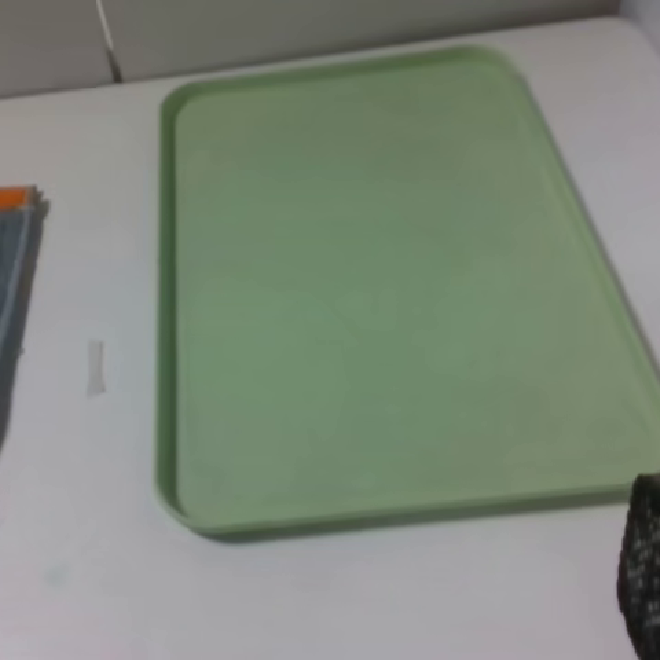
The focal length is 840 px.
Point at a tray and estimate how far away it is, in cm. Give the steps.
Location: (399, 333)
Edges: (162, 312), (606, 263)
Size in pixels = √((606 − 162)² + (312 − 263)²) = 447 px
Actual size ≈ 26.6 cm
Depth = focal length × actual size / size in pixels = 840 × 26.6 / 447 = 50.0 cm
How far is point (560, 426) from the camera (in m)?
0.44
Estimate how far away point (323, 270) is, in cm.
52.0
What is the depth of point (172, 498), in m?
0.43
